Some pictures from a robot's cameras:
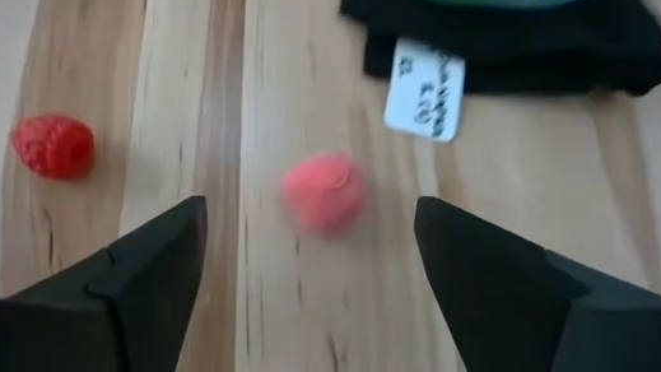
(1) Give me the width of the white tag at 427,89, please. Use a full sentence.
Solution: A gripper closing on the white tag at 427,89 needs an opening of about 0.036 metres.
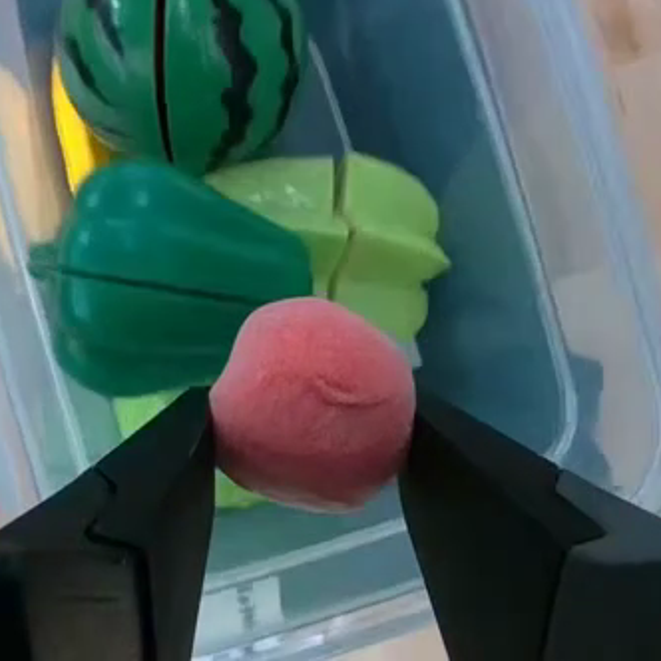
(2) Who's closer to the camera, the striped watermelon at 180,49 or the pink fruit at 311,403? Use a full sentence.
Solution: Of the striped watermelon at 180,49 and the pink fruit at 311,403, the camera is closer to the pink fruit.
